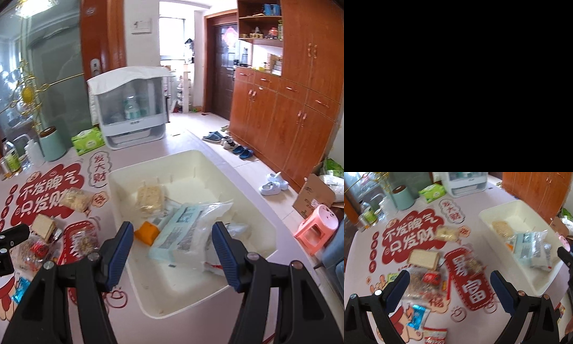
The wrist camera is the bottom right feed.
Along the viewing direction, how far away is the red label at (x=429, y=278) in mm? Leave out the unit. -> 248
what is distance between the cracker pack at (x=448, y=232) and the blue packet at (x=416, y=316)
(Unit: mm) Leave out the unit. -> 282
Tell me which of the small nut pack at (x=474, y=263) and the cracker pack at (x=448, y=232) is more distant from the lens. -> cracker pack
Given the sandwich pack at (x=424, y=259) and the blue packet at (x=416, y=316), return the one farther from the camera. -> sandwich pack
What is the longest dimension of the cracker pack at (x=448, y=232) in mm? Leave out the unit. -> 93
